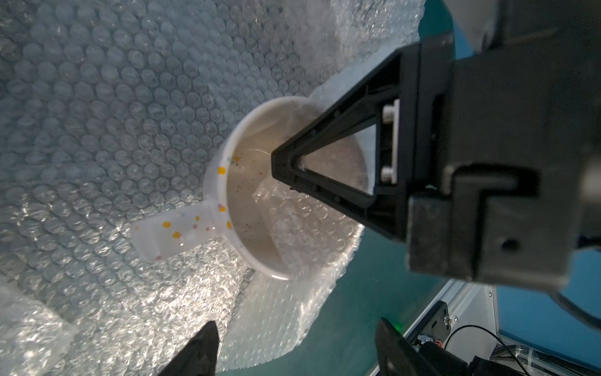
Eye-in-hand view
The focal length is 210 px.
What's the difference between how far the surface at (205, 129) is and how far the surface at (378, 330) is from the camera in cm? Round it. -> 8 cm farther.
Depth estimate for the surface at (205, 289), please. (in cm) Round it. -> 18 cm, roughly.
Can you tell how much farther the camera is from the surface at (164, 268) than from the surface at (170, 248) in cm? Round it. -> The surface at (164, 268) is farther by 6 cm.
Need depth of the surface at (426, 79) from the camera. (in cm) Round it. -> I'd estimate 7 cm.
